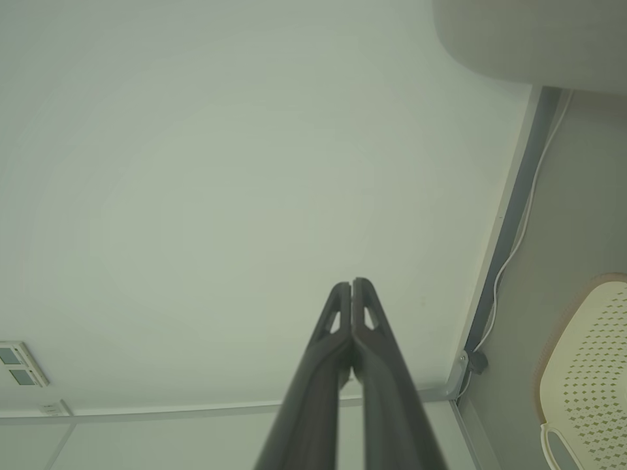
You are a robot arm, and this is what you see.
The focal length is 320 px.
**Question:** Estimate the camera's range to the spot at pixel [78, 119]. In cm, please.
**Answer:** 66.2 cm from the camera.

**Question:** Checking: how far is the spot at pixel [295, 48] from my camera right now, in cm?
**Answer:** About 61.9 cm.

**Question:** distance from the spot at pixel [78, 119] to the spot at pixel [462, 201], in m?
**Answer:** 0.827 m

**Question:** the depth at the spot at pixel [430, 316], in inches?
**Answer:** Roughly 36.1 in.

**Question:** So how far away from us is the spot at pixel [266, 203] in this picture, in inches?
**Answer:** It's about 29.5 in away.

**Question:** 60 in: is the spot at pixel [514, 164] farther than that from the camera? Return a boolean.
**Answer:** false

